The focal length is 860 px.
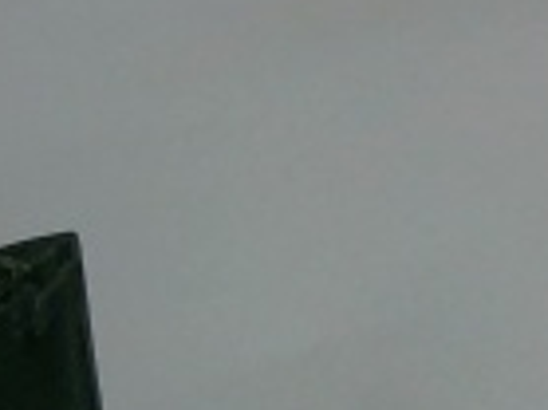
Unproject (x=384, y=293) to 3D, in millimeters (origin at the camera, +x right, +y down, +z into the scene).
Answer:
(26, 21, 201)

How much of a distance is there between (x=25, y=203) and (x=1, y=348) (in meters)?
0.167

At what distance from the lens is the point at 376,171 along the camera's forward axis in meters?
0.235

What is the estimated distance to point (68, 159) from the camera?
25.3cm

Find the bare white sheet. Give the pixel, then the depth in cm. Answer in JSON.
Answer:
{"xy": [447, 104], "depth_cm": 25.4}

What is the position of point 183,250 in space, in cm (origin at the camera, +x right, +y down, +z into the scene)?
(-2.1, 1.1, 22.0)

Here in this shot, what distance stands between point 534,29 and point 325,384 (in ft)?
0.516

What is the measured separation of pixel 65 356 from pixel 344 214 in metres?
0.141

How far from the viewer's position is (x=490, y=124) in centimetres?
24.5

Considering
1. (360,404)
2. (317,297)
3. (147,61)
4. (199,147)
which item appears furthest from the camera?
(147,61)

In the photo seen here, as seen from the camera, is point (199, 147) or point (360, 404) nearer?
point (360, 404)

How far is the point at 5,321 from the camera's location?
0.261 feet

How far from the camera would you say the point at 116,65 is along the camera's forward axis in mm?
288

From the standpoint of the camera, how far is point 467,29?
0.933 ft

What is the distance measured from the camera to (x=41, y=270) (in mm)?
86

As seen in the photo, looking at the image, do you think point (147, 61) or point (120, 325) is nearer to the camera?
point (120, 325)

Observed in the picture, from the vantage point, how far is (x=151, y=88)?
27.6cm

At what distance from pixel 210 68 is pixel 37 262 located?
0.200 m
